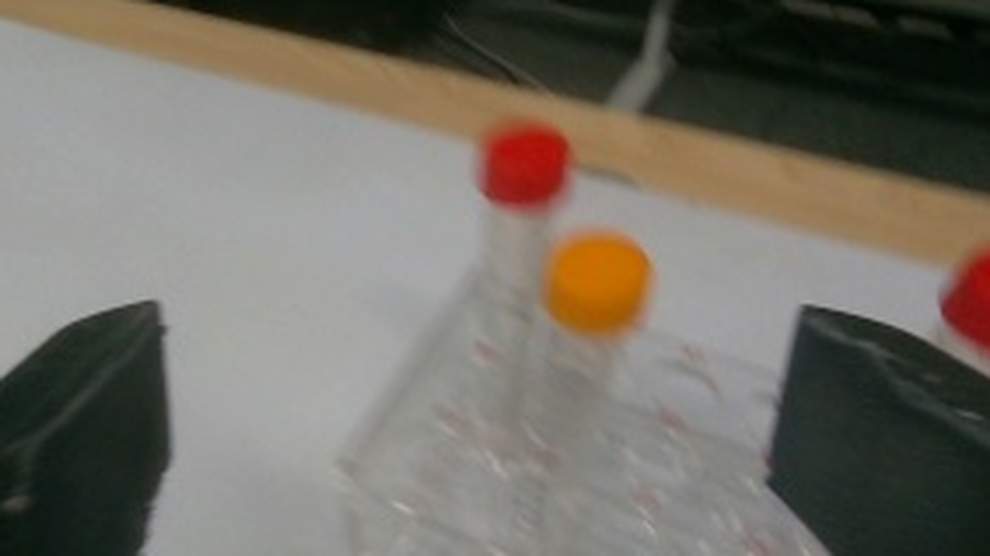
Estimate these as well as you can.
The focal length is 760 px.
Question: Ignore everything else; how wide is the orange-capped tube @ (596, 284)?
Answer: 1.7 cm

